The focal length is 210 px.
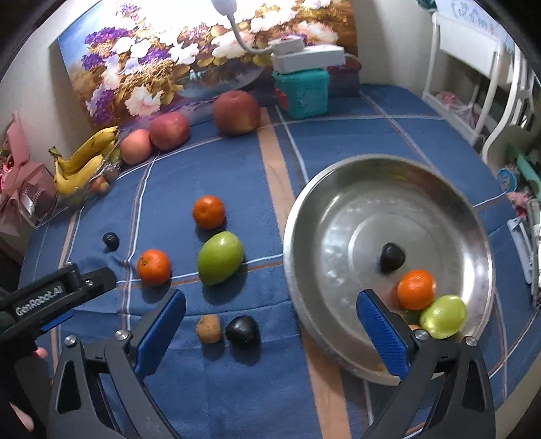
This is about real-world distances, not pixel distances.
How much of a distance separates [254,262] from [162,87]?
36.9cm

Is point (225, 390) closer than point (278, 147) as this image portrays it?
Yes

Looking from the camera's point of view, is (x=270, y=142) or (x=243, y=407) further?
(x=270, y=142)

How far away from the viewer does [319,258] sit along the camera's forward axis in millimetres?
191

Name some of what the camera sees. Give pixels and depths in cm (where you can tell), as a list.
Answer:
- steel bowl (325,236): 20.1 cm
- green fruit (443,316)
- brown fruit (208,328): 15.6 cm
- small dark fruit (111,240): 23.0 cm
- teal box (302,89): 26.4 cm
- flower painting (189,61)

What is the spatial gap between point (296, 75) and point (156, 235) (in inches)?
11.97

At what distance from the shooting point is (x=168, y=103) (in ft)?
1.027

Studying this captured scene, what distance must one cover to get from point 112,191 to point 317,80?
40.6 cm

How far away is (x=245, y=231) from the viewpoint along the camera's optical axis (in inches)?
8.57

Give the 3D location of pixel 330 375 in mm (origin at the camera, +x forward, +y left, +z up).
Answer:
(138, -51, -121)

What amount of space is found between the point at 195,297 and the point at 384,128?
0.369 meters

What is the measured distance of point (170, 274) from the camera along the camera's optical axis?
20.7 cm

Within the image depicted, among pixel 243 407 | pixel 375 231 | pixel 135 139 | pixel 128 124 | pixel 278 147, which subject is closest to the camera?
pixel 243 407

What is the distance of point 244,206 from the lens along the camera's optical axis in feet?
0.764

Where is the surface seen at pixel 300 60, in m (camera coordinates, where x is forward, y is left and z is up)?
(0.228, -0.046, 0.255)

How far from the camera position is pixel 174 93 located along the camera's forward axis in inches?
11.84

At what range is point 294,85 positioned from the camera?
0.257 m

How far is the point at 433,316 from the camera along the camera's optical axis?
0.393 feet
